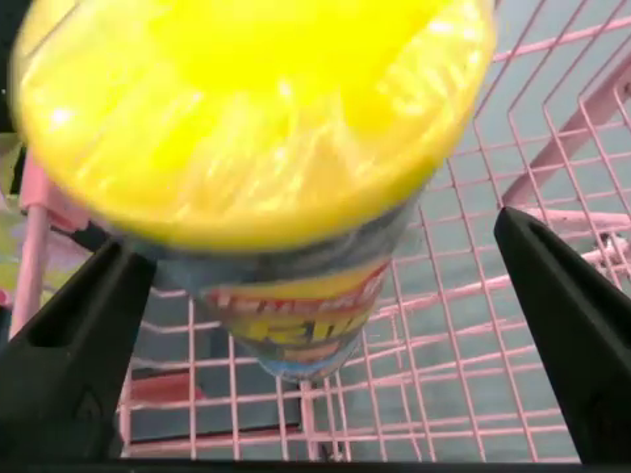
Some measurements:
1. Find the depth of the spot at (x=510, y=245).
Around 0.117 meters
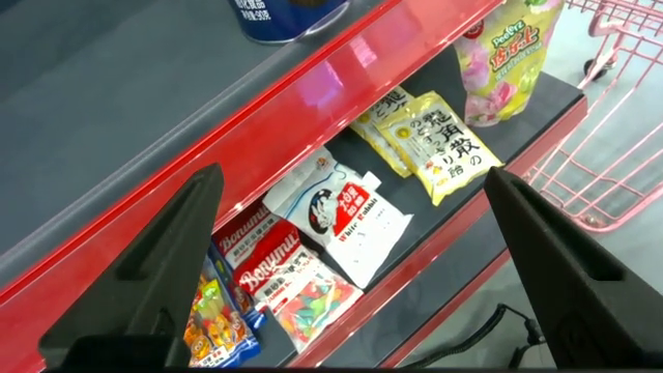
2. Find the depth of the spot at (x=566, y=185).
Around 1.024 meters
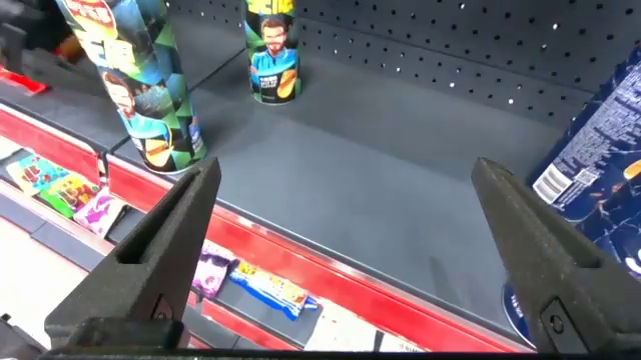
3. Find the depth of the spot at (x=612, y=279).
Around 0.074 meters
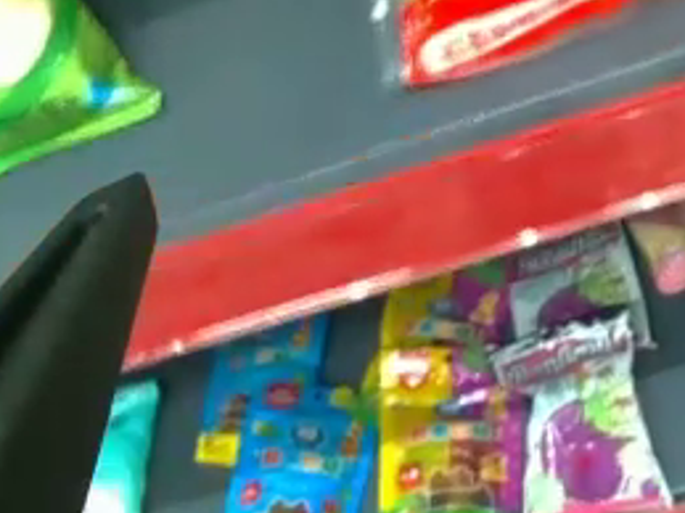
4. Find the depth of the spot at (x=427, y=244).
Around 0.309 meters
